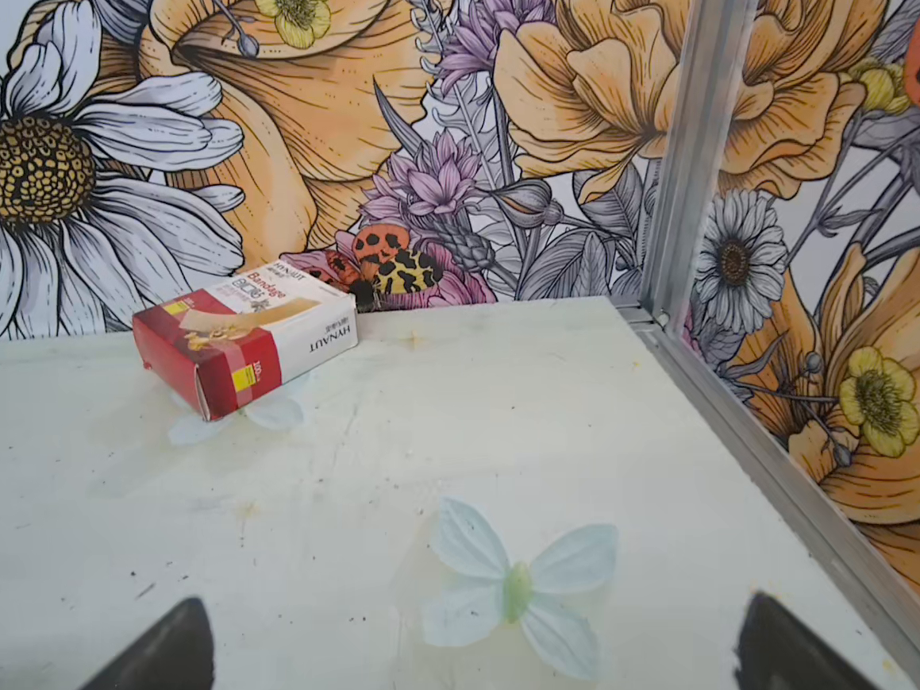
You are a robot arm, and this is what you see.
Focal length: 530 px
Operator: Advance the TCP 500 mm along its approach direction: would it remain short of the red bandage box seen at (228,341)?
Robot: No.
Operator: How far to the left or right of where the gripper is pointing is the red bandage box seen at (228,341)? A rough figure will do.
Robot: Left: 172 mm.
